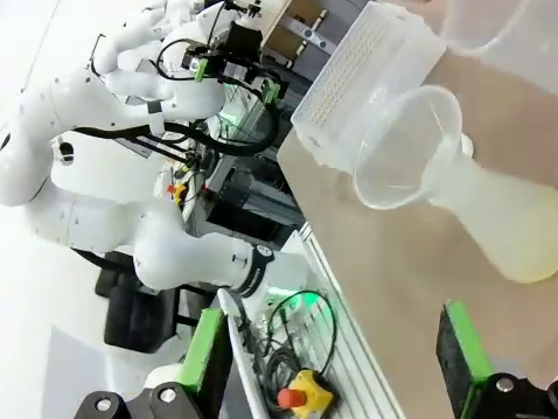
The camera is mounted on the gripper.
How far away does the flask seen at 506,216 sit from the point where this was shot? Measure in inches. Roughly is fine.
13

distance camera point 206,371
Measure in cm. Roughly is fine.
11

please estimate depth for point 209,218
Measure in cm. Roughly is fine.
257

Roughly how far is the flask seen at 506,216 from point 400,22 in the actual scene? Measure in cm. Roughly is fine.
49

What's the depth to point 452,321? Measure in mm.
120

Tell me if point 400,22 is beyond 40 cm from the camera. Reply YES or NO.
YES.

